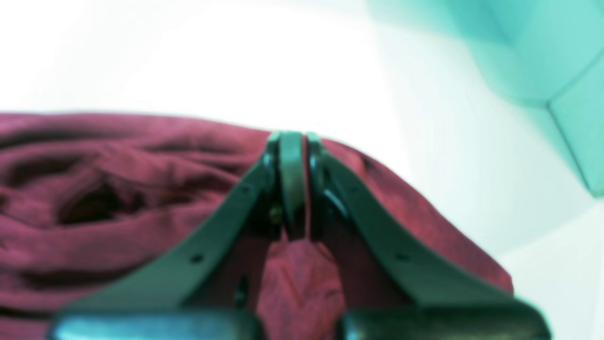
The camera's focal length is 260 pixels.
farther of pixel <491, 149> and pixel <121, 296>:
pixel <491, 149>
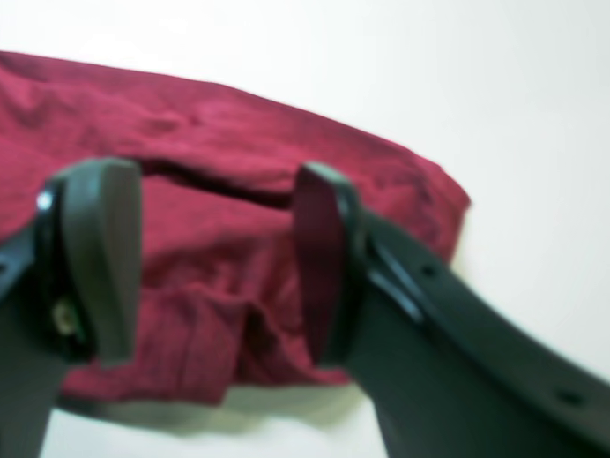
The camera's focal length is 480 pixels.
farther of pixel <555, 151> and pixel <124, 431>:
pixel <555, 151>
